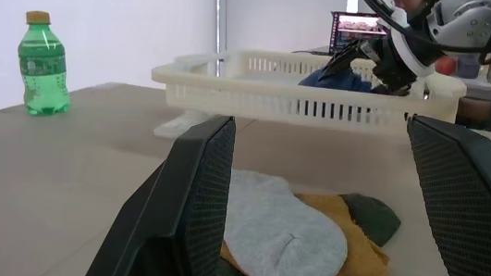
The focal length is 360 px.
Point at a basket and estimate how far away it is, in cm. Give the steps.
Position in the image: (299, 94)
Edges: (154, 69), (455, 111)
Span in the image = √((455 - 154)² + (111 - 69)²) = 304 px
Physical span ≈ 38.1 cm
Depth = focal length · physical span / span in the image = 360 · 38.1 / 304 = 45.1 cm
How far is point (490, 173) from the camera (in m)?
0.067
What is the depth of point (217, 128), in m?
0.089
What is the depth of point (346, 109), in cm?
41.0
